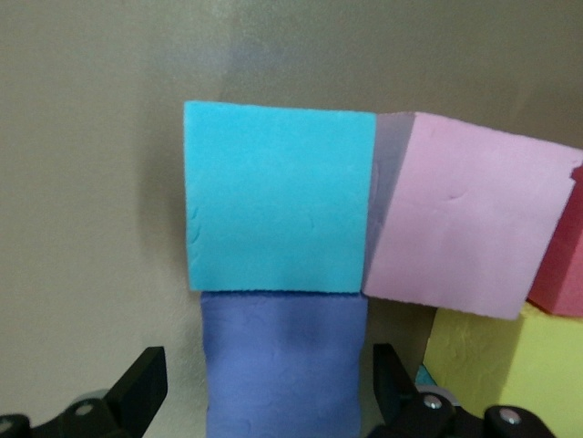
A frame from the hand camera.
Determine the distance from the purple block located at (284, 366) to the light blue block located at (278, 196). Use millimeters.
58 mm

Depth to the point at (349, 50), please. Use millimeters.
156 mm

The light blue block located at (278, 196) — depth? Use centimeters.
10.7 cm

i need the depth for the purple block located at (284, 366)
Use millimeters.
120 mm

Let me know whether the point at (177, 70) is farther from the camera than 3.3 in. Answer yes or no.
yes

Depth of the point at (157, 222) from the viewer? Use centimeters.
17.0 cm

